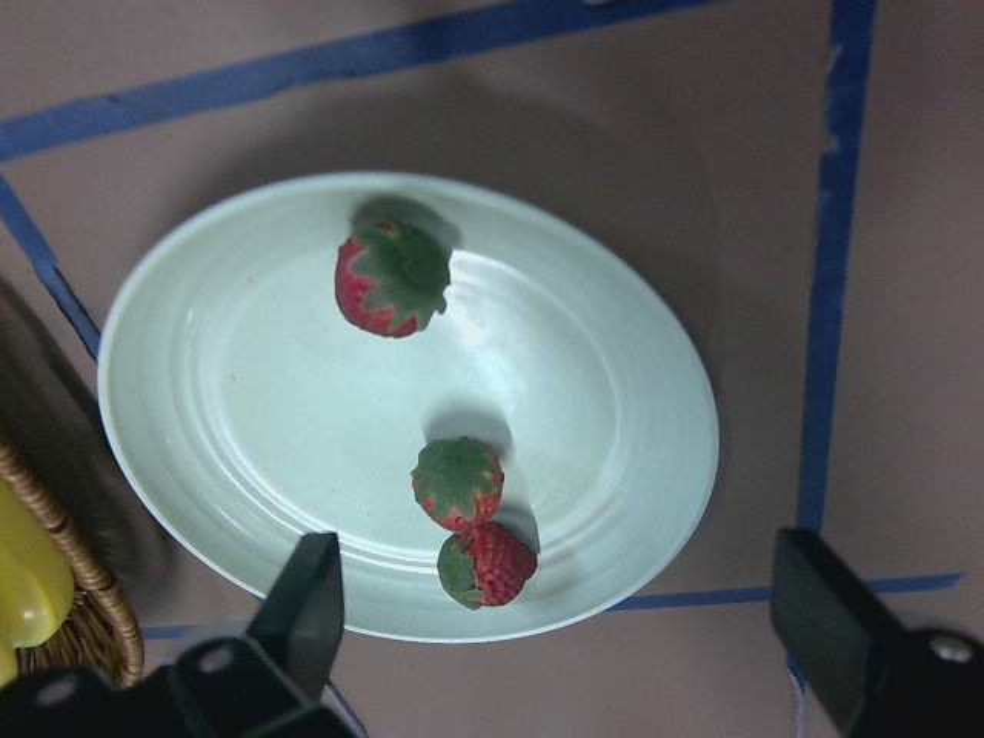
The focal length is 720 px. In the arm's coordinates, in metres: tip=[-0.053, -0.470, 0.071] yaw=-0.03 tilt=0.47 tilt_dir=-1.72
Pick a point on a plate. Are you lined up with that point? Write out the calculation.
Plate: pixel (265, 422)
Going straight down, the gripper lands at: (559, 336)
Offset right in the picture ≈ -0.103 m
Offset up in the picture ≈ -0.040 m
Picture right, in the arm's axes = (cos(yaw), sin(yaw)) = (cos(-0.03), sin(-0.03)) = (1.000, -0.030)
Picture up, in the arm's axes = (-sin(yaw), cos(yaw)) = (0.030, 1.000)
Move = offset right × picture right + offset up × picture up = -0.103 × (1.000, -0.030) + (-0.040) × (0.030, 1.000) = (-0.104, -0.037) m
New position = tip + move = (-0.053, -0.470) + (-0.104, -0.037) = (-0.157, -0.507) m
Length of the move = √((-0.104)² + (-0.037)²) = 0.110 m
Lined up (within 0.02 m)? 0.110 ≥ 0.02, so no
